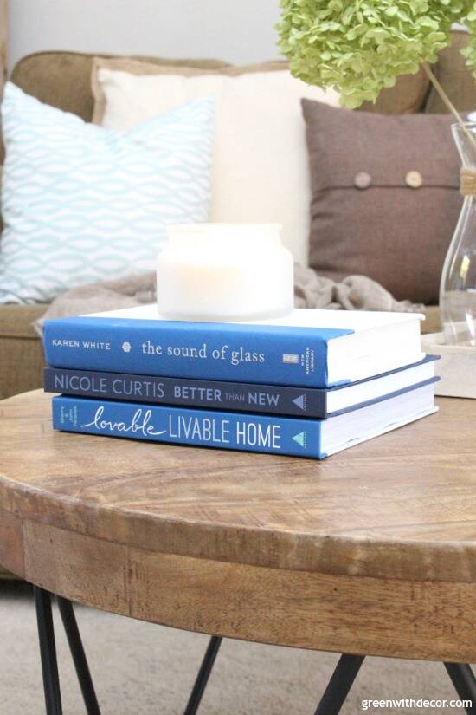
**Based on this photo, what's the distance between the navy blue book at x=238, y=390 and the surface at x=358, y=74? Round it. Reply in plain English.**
A straight line from the navy blue book at x=238, y=390 to the surface at x=358, y=74 would be 33 cm long.

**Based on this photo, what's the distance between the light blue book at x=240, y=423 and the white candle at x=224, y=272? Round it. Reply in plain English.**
A straight line from the light blue book at x=240, y=423 to the white candle at x=224, y=272 would be 14 cm long.

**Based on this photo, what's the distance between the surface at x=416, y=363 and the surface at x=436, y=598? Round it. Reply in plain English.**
A straight line from the surface at x=416, y=363 to the surface at x=436, y=598 would be 31 cm long.

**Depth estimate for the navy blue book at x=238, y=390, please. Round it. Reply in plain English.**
The navy blue book at x=238, y=390 is at a depth of 120 cm.

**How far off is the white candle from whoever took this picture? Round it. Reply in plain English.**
Along the camera's viewing axis, the white candle is 127 cm out.

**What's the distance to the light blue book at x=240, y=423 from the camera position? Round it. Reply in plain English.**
The range from the camera to the light blue book at x=240, y=423 is 120 cm.

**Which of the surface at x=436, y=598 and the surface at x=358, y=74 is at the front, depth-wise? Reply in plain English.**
The surface at x=436, y=598 and the surface at x=358, y=74 differ in depth, and the closer of them is the surface at x=436, y=598.

